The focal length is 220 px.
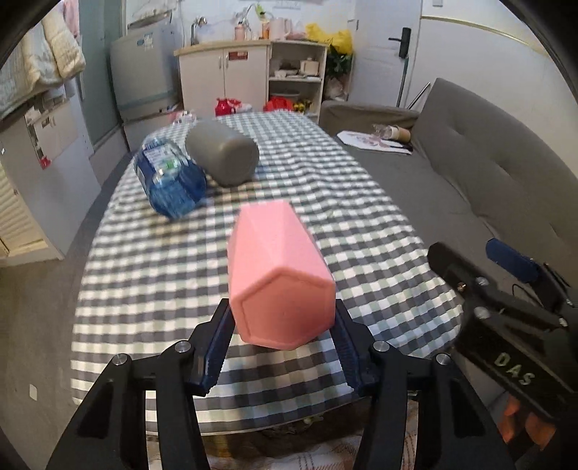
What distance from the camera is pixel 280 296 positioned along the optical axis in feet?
0.305

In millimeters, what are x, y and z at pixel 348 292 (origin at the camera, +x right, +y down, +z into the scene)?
(59, 39, 186)

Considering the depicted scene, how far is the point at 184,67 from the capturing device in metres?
1.202

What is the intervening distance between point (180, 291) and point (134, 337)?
61mm

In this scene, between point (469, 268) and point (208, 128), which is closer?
point (469, 268)

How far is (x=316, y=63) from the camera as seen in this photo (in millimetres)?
1460

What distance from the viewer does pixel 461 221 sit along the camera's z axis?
593 millimetres

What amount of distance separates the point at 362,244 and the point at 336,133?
942 millimetres

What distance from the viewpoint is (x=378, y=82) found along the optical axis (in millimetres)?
1250

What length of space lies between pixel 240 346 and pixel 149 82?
6.427ft

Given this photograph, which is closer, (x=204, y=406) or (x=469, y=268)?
(x=469, y=268)

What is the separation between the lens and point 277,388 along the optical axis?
0.441 feet

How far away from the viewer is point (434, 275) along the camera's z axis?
0.193 metres

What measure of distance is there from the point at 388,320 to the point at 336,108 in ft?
3.341

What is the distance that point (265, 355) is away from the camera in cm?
15.0

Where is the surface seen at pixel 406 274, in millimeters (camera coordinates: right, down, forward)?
(127, 27, 197)

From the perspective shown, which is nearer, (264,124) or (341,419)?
(341,419)
